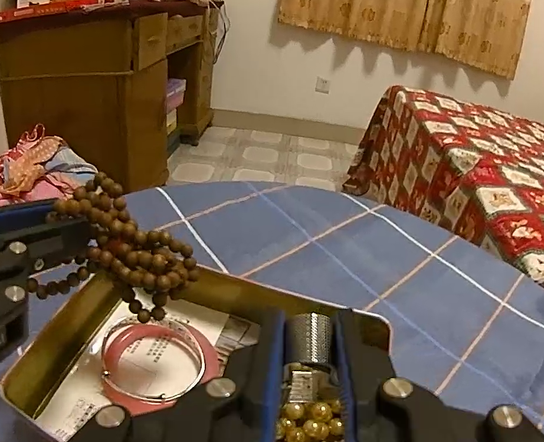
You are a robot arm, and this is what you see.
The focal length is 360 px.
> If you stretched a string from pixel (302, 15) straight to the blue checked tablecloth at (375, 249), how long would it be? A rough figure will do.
Best guess: 186 centimetres.
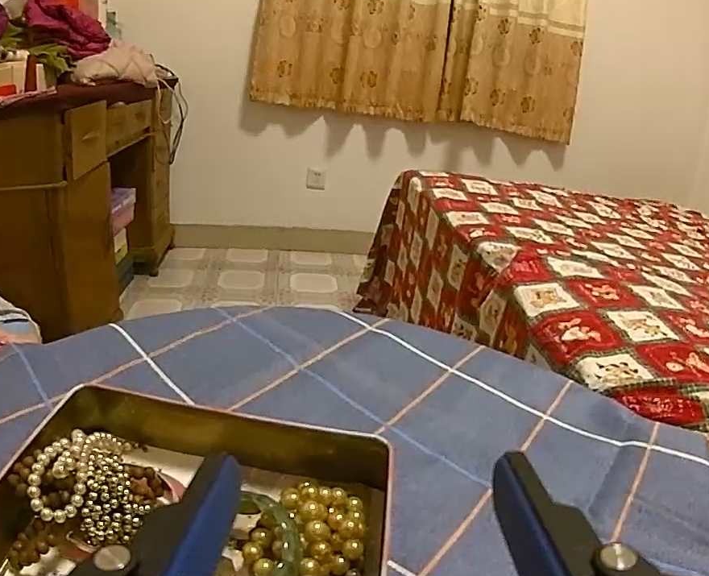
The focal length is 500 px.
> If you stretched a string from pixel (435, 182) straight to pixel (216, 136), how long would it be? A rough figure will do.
Best guess: 126 centimetres.
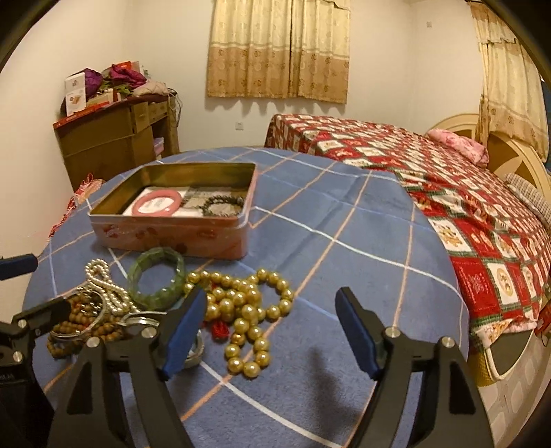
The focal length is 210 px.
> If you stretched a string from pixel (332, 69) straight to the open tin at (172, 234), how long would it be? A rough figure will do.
Best guess: 242 centimetres.
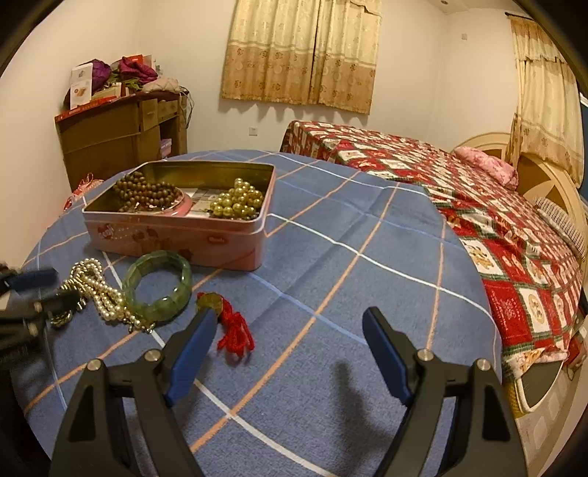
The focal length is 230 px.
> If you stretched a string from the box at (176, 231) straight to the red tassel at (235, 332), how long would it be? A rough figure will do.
Best guess: 9 centimetres.
